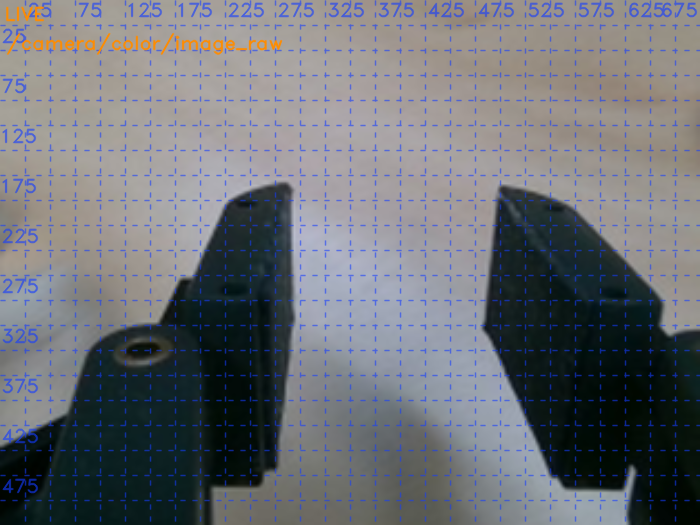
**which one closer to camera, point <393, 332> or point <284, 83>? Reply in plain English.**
Of the two, point <393, 332> and point <284, 83>, the one nearest the camera is point <393, 332>.

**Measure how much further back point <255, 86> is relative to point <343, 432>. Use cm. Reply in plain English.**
Relative to point <343, 432>, point <255, 86> is further back by 4.8 cm.

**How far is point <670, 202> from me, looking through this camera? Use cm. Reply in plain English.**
From the lens, point <670, 202> is about 19.5 cm away.

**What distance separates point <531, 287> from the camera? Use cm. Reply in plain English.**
Measured from the camera, point <531, 287> is 8.9 cm away.

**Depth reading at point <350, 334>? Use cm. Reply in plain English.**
Along the camera's viewing axis, point <350, 334> is 17.3 cm out.

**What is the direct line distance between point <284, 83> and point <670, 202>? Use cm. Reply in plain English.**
Taking depth into account, point <284, 83> and point <670, 202> are 11.9 cm apart.

